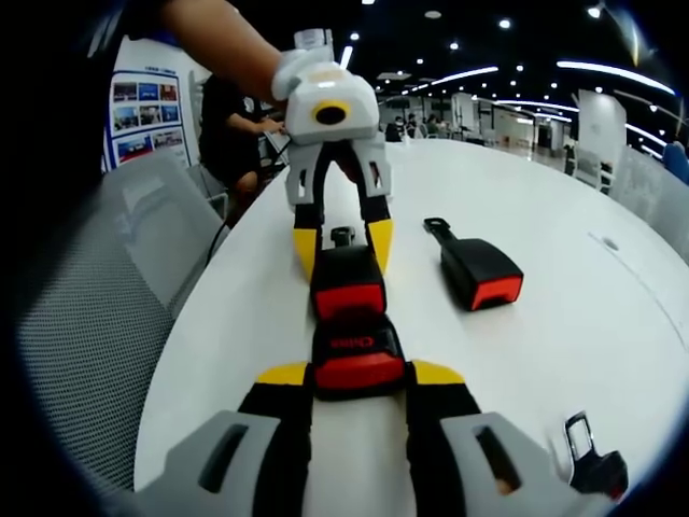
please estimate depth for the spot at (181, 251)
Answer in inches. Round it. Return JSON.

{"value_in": 10}

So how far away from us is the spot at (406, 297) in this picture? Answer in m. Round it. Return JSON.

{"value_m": 0.17}

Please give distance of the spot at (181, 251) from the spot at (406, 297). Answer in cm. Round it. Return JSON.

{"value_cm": 30}

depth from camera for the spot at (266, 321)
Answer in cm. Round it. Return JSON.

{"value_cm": 17}

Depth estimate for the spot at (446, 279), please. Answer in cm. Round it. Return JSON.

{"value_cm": 18}

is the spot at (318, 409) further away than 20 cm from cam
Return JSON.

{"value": false}

